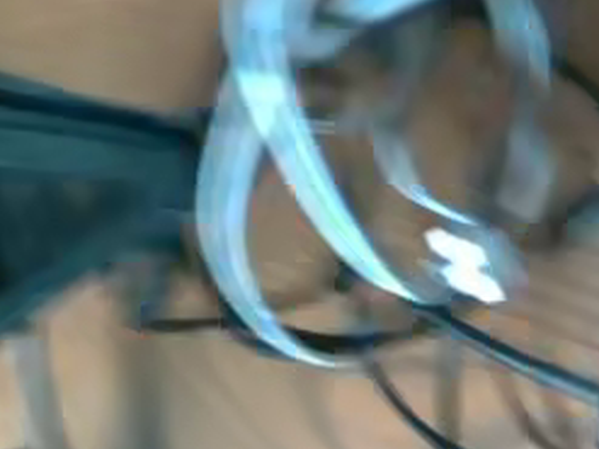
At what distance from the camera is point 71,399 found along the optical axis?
602 mm

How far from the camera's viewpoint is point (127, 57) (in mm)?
611

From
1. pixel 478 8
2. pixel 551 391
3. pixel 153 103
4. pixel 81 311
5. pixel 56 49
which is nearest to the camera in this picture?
pixel 551 391

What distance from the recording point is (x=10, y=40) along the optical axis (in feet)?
2.925

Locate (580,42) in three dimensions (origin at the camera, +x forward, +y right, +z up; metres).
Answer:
(0.294, 0.102, 0.067)

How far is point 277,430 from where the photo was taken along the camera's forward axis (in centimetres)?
40.2

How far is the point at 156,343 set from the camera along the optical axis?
511 millimetres

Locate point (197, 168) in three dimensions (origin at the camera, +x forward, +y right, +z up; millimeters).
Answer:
(165, -22, 12)

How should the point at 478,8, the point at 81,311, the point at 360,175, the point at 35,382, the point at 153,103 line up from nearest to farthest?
the point at 478,8
the point at 360,175
the point at 153,103
the point at 81,311
the point at 35,382

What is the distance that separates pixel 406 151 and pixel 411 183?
0.015 m

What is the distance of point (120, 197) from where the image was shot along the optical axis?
0.540 feet

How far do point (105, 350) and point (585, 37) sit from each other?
15.79 inches

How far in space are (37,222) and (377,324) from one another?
0.215 metres

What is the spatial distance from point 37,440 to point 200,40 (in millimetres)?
358

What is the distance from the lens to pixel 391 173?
1.183 ft

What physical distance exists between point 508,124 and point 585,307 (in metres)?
0.076

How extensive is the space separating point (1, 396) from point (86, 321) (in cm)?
19.1

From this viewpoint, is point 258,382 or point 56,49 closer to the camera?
point 258,382

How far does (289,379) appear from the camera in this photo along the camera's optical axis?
15.70 inches

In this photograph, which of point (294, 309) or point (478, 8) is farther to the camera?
point (294, 309)

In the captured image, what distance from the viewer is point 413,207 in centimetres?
34.9

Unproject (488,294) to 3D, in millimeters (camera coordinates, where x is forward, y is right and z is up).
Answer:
(313, 71, -26)

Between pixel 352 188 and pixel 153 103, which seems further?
pixel 153 103
